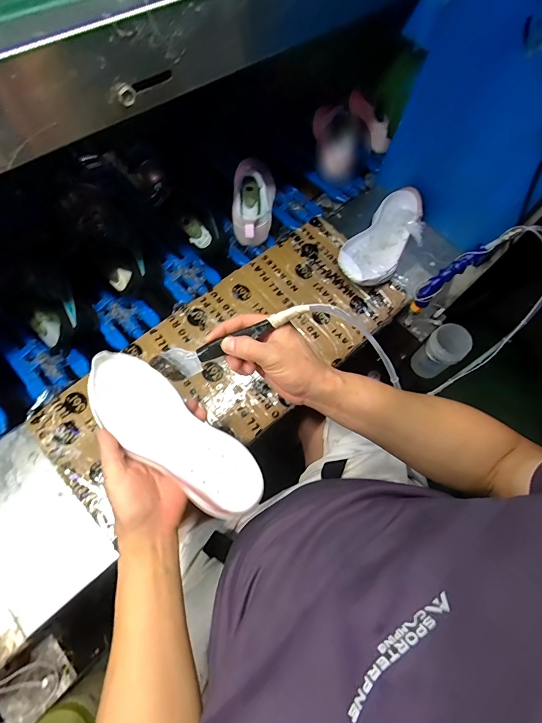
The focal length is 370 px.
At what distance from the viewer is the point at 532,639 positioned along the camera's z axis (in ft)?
0.564

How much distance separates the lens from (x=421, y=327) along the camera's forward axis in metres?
0.714

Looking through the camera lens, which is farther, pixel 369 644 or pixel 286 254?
pixel 286 254

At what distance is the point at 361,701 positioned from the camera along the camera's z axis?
0.186 metres

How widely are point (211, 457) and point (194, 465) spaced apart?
22 millimetres

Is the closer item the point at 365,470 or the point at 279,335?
the point at 279,335

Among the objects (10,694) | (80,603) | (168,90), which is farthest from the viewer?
(80,603)

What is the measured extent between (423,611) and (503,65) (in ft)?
2.471

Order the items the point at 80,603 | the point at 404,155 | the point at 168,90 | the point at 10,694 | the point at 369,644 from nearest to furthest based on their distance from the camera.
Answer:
the point at 369,644, the point at 168,90, the point at 10,694, the point at 80,603, the point at 404,155

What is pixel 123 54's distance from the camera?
32.3 centimetres

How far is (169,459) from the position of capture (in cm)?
41.7

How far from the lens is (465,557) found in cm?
23.7

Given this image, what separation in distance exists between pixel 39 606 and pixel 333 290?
61.5 centimetres

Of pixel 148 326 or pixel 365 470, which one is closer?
pixel 365 470

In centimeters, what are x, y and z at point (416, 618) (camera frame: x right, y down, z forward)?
(8.2, 14.4, 20.8)

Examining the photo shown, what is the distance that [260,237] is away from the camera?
72.0 centimetres

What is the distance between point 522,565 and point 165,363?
33.2 centimetres

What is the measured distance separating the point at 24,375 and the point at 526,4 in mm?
894

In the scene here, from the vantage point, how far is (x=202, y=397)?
0.565m

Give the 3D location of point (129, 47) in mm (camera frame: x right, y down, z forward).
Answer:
(-123, -272, 320)

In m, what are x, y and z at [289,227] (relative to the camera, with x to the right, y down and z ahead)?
(0.037, -0.271, 0.750)

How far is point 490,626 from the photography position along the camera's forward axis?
187 millimetres

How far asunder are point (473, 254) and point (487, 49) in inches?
13.76
